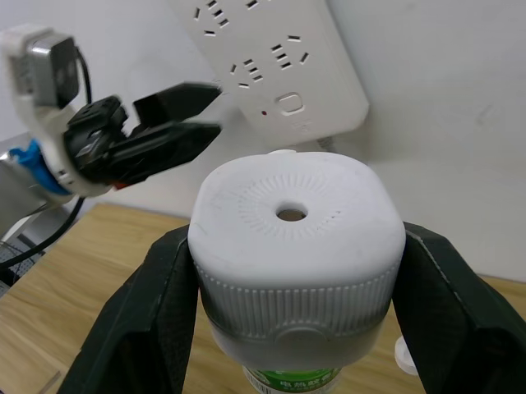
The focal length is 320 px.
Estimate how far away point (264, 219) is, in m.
0.082
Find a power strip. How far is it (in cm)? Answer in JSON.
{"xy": [276, 53], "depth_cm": 19.8}
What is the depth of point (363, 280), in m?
0.069
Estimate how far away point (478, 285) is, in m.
0.064
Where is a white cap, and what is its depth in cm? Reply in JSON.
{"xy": [297, 291], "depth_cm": 6.8}
